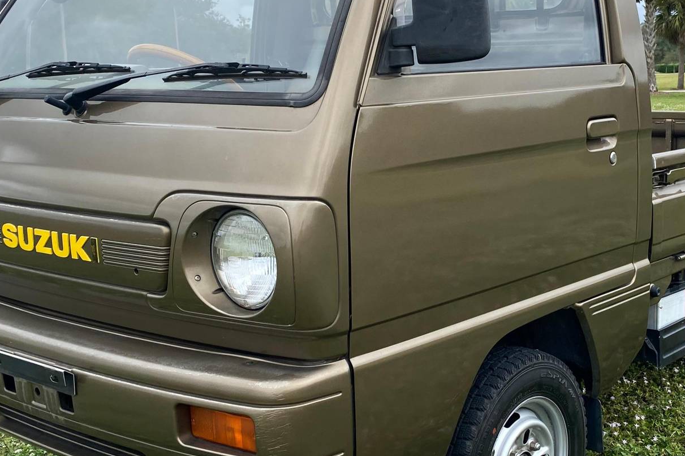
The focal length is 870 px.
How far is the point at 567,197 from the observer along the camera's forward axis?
9.63ft

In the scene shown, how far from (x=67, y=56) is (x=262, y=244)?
1235 mm

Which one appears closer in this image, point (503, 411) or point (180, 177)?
point (180, 177)

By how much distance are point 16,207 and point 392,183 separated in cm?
117

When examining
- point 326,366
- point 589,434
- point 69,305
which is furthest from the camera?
point 589,434

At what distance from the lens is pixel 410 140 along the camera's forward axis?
2.42 metres

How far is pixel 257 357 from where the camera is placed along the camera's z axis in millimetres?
2328

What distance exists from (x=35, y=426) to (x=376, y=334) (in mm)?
1250

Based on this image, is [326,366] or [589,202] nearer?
[326,366]

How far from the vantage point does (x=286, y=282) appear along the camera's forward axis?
7.06ft

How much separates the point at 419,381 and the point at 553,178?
0.86m

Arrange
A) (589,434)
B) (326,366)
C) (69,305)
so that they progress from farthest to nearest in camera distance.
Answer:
(589,434) → (69,305) → (326,366)

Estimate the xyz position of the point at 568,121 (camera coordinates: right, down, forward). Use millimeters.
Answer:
(772, -363, 2921)

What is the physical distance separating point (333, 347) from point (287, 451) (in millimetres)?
280

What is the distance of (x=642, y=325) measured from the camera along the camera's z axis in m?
3.42

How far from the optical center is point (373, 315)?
2344mm

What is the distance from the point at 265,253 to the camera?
222 cm

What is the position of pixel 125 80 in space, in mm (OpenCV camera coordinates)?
(-631, -431, 2573)

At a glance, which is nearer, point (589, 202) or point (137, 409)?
point (137, 409)

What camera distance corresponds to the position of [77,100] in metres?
2.59

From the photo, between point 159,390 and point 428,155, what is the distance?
0.97m

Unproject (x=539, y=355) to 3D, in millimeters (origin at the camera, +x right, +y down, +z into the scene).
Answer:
(681, 439, 2978)

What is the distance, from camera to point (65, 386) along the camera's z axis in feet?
8.41
